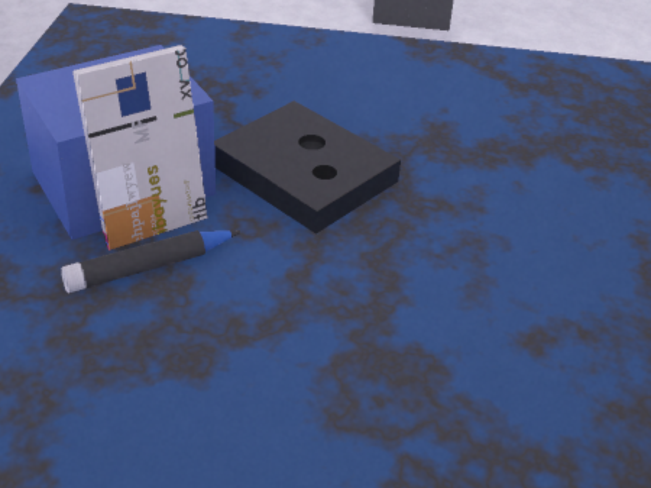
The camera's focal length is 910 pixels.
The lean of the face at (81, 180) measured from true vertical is 0°.
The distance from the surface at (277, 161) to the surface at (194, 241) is 0.098m.
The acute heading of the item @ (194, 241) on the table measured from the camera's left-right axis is 27°.
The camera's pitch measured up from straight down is 49°.
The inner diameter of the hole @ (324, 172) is 0.018m.
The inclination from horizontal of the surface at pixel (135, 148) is 79°.
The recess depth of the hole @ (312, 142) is 0.006m.
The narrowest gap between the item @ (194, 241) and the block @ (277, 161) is 0.043m.
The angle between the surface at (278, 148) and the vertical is 90°.
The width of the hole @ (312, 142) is 0.020m.
